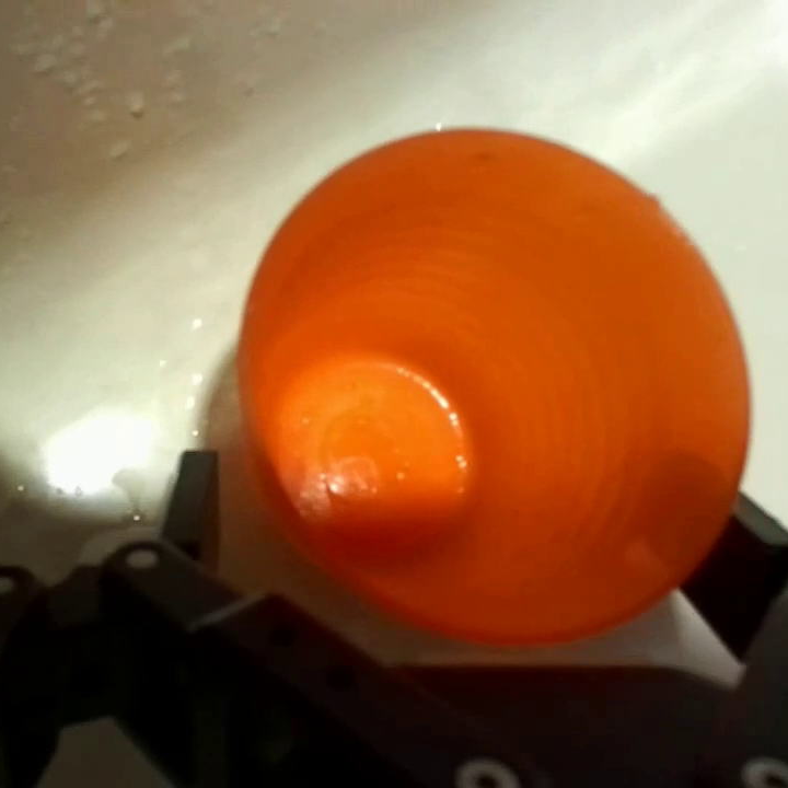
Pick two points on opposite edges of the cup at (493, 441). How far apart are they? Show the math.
True span ≈ 7.6 cm
Edge pixels: (493, 131), (493, 645)
Span in pixels = 645 - 131 = 514 px
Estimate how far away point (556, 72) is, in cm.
22.5
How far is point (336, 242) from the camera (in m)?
0.141
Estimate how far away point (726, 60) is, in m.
0.235
